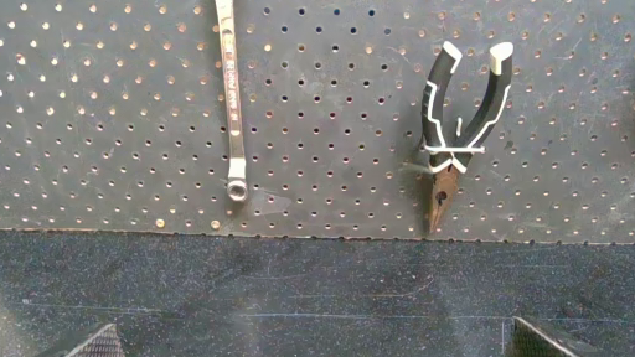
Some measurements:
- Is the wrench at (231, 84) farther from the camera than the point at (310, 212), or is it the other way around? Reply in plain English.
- Out of the wrench at (231, 84) and the point at (310, 212), the one further from the camera is the point at (310, 212).
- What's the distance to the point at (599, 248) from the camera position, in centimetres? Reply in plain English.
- From the viewpoint of this photo, the point at (599, 248) is 37.9 cm away.
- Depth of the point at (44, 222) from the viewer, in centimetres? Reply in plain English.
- The range from the camera to the point at (44, 222) is 37.1 cm.
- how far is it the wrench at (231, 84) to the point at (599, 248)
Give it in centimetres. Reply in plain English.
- As the crow flies, the wrench at (231, 84) to the point at (599, 248) is 36.4 cm.
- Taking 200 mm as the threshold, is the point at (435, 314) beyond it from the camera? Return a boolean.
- true
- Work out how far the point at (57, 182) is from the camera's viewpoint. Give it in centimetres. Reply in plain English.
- The point at (57, 182) lies at roughly 35.5 cm from the camera.
